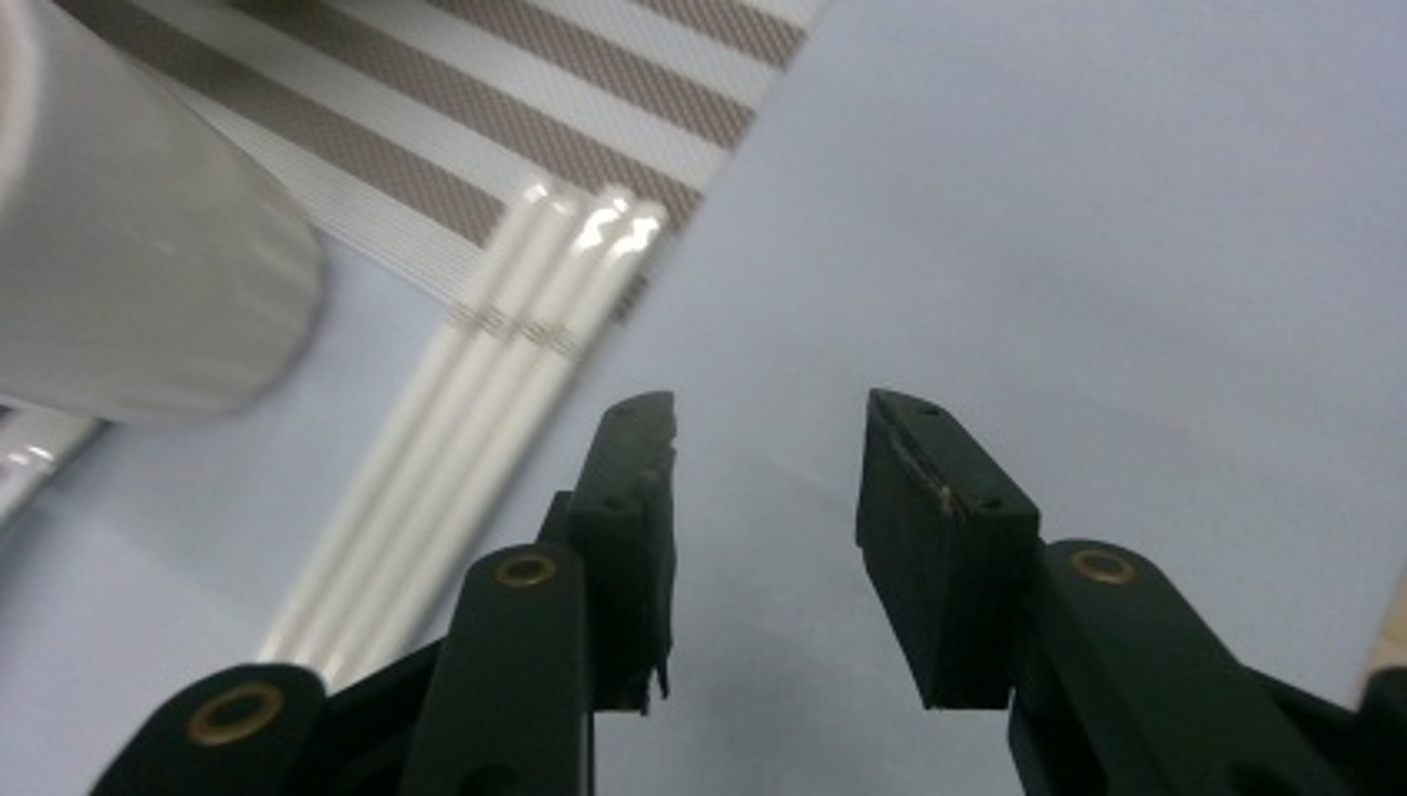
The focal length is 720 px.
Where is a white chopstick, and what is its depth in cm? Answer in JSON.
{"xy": [403, 598], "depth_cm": 14.3}
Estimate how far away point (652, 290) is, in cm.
15.3
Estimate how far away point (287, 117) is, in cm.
16.9
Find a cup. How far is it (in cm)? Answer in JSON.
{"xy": [157, 243], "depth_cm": 11.4}
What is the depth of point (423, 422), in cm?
14.9
